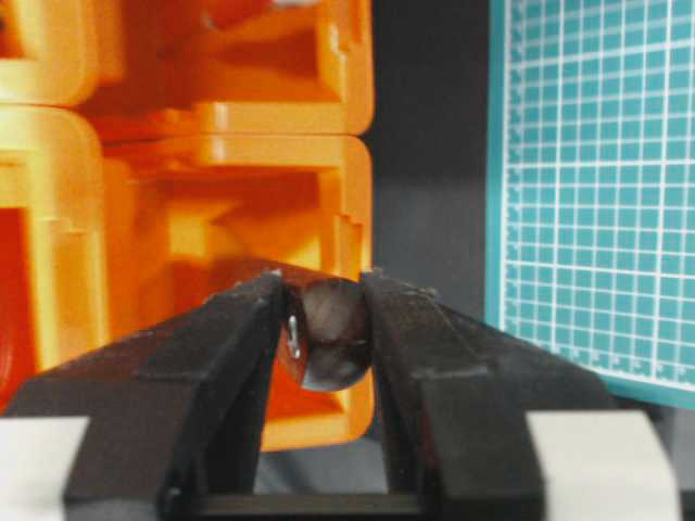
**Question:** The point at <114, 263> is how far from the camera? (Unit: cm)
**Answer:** 19

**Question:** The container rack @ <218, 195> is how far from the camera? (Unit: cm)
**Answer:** 34

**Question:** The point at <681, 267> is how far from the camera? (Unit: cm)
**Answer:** 31

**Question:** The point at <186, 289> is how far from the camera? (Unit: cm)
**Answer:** 35

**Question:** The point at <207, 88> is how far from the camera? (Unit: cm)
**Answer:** 33

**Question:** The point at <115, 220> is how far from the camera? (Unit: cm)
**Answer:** 19

